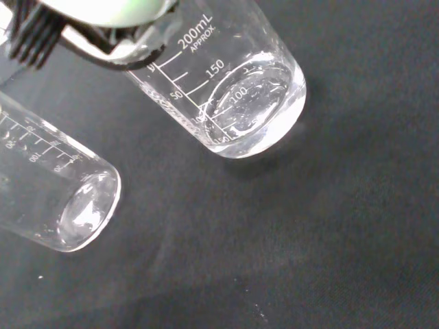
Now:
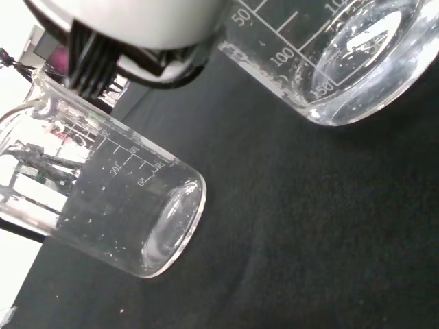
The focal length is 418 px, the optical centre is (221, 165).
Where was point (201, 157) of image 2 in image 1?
[113, 150]
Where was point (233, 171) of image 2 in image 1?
[145, 171]
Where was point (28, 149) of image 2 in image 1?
out of view
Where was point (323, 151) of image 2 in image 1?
[217, 174]
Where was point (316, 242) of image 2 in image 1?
[210, 240]
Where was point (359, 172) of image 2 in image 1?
[240, 195]
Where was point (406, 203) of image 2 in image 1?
[265, 222]
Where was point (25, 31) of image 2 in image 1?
out of view
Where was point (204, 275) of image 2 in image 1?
[122, 254]
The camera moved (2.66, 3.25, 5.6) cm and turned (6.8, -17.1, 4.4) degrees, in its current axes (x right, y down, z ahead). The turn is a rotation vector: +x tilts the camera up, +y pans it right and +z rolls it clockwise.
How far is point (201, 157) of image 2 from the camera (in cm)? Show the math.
Match in image 1: (113, 150)
Lens distortion: small
Corrected for the turn = (113, 150) rotated by (-6.8, 17.1, -4.4) degrees = (241, 203)
Disparity in y = 203 − 157 = 46 px
Pixels from centre = 203 − 165 = 38 px
Depth = (focal length × move down − pixels from centre × move ahead) ÷ disparity = (418 × 3.25 − 38 × 5.6) ÷ 46 = (1358.5 − 212.8) ÷ 46 = 1145.7 ÷ 46 = 24.9 cm
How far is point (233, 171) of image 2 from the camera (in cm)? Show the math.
Match in image 1: (145, 171)
Lens distortion: small
Corrected for the turn = (145, 171) rotated by (-6.8, 17.1, -4.4) degrees = (273, 222)
Disparity in y = 222 − 171 = 51 px
Pixels from centre = 222 − 165 = 57 px
Depth = (focal length × move down − pixels from centre × move ahead) ÷ disparity = (418 × 3.25 − 57 × 5.6) ÷ 51 = (1358.5 − 319.2) ÷ 51 = 1039.3 ÷ 51 = 20.4 cm
